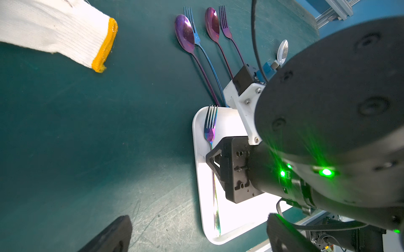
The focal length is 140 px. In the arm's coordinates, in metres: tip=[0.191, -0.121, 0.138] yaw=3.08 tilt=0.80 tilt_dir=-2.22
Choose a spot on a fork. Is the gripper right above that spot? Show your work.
Fork: pixel (192, 21)
Spot straight below the gripper: (156, 182)
Gap right in the picture: about 0.051 m
Gap up in the picture: about 0.273 m
Picture right, in the arm's axes = (cos(yaw), sin(yaw)) = (cos(3.08), sin(3.08)) = (-0.998, 0.062)
Picture up, in the arm's axes = (-sin(yaw), cos(yaw)) = (-0.062, -0.998)
Move = gap right * picture right + gap up * picture up = 0.051 * (-0.998, 0.062) + 0.273 * (-0.062, -0.998) = (-0.068, -0.269) m
New position = tip + move = (0.191, -0.121) + (-0.068, -0.269) = (0.123, -0.390) m
Length of the move = sqrt((-0.068)^2 + (-0.269)^2) = 0.277 m
Lined up (within 0.02 m)? 0.277 >= 0.02, so no
